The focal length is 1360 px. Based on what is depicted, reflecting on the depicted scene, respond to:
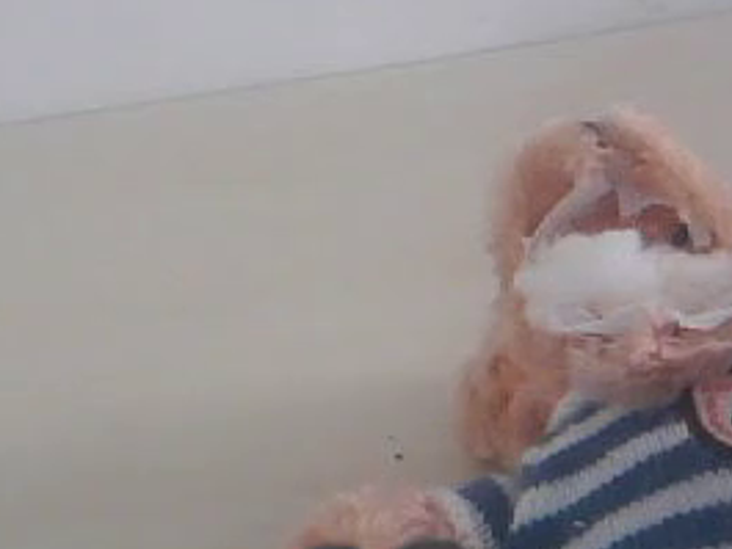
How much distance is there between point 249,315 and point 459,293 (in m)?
0.078

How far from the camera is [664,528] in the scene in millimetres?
279

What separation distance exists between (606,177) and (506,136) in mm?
243

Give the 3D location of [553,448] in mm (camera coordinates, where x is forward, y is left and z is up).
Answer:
(320, -44, -41)

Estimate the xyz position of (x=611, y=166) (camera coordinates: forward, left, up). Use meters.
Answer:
(0.358, -0.065, 0.028)

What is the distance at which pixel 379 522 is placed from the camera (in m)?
0.296

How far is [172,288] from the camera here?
528 millimetres

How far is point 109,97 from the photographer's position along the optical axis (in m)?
0.668

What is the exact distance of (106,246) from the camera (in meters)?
0.562

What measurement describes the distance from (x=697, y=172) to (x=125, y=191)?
310 millimetres

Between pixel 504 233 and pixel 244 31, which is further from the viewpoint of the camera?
pixel 244 31

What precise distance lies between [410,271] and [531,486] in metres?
0.214

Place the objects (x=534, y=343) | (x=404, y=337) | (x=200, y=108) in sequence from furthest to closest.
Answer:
1. (x=200, y=108)
2. (x=404, y=337)
3. (x=534, y=343)

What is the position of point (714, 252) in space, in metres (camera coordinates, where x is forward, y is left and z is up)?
(0.346, -0.089, 0.006)

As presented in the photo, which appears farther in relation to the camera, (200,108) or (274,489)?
(200,108)

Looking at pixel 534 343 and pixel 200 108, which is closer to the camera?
pixel 534 343

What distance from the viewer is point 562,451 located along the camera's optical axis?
1.037ft

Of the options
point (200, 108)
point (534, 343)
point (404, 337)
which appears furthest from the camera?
point (200, 108)

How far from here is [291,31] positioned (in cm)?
65.8

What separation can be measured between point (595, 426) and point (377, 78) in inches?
14.92

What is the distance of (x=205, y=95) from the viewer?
0.676 meters

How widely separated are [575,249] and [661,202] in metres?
0.032

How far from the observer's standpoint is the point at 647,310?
324 mm
